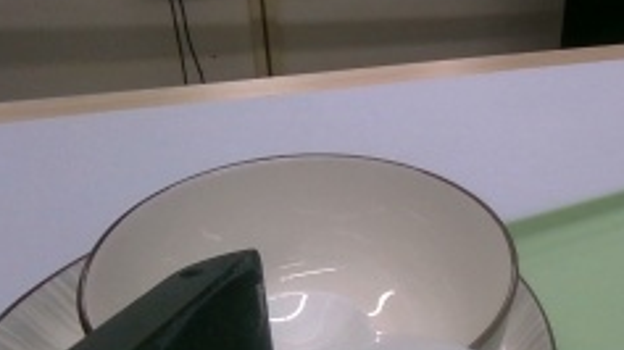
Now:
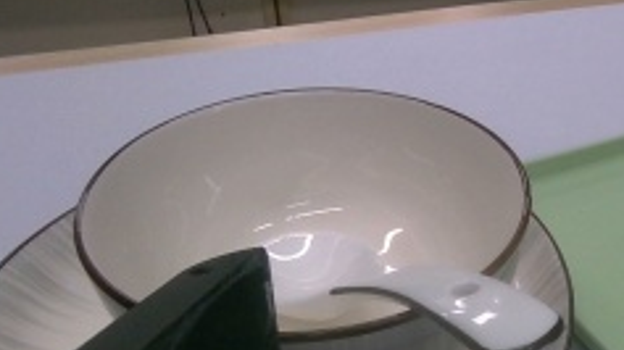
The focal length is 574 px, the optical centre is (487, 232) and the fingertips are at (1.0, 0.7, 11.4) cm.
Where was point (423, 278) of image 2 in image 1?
[413, 349]
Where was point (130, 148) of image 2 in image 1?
[132, 215]
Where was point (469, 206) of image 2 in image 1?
[459, 272]
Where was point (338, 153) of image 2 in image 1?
[333, 216]
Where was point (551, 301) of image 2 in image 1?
out of view
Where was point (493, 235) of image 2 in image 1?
[483, 304]
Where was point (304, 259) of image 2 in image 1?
[298, 319]
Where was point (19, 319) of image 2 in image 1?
out of view
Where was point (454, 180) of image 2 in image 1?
[444, 246]
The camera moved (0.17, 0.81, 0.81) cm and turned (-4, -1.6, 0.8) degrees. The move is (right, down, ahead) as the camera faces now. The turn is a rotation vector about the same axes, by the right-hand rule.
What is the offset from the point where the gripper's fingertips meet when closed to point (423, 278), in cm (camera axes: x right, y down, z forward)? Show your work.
Same point in image 1: (413, 349)
Lens distortion: small
Corrected for the turn = (413, 349) rotated by (4, 1.6, -0.8) degrees = (431, 308)
Parallax in y = 308 - 278 = 30 px
Pixels from centre = 308 - 232 = 76 px
Depth = (focal length * move down - pixels from centre * move ahead) / parallax = (574 * 0.81 - 76 * 0.81) / 30 = (464.94 - 61.56) / 30 = 403.38 / 30 = 13.4 cm
Right of the camera = (x - centre x) * depth / focal length = (423 - 487) * 13.4 / 574 = -1.5 cm
Down from the camera = (y - centre y) * depth / focal length = (278 - 232) * 13.4 / 574 = 1.1 cm
Offset = (right, down, depth) - fingertips = (-1.5, 1.1, 13.4) - (1.0, 0.7, 11.4) = (-2.5, 0.4, 2.0) cm
Between the fingers? no
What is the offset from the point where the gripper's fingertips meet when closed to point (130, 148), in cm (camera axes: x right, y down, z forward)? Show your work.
Same point in image 1: (132, 215)
Lens distortion: small
Corrected for the turn = (132, 215) rotated by (4, 1.6, -0.8) degrees = (152, 180)
Parallax in y = 180 - 148 = 32 px
Pixels from centre = 180 - 232 = -52 px
Depth = (focal length * move down - pixels from centre * move ahead) / parallax = (574 * 0.81 - (-52) * 0.81) / 32 = (464.94 - (-42.12)) / 32 = 507.06 / 32 = 15.8 cm
Right of the camera = (x - centre x) * depth / focal length = (130 - 487) * 15.8 / 574 = -9.8 cm
Down from the camera = (y - centre y) * depth / focal length = (148 - 232) * 15.8 / 574 = -2.3 cm
Offset = (right, down, depth) - fingertips = (-9.8, -2.3, 15.8) - (1.0, 0.7, 11.4) = (-10.8, -3.0, 4.4) cm
Between the fingers? no
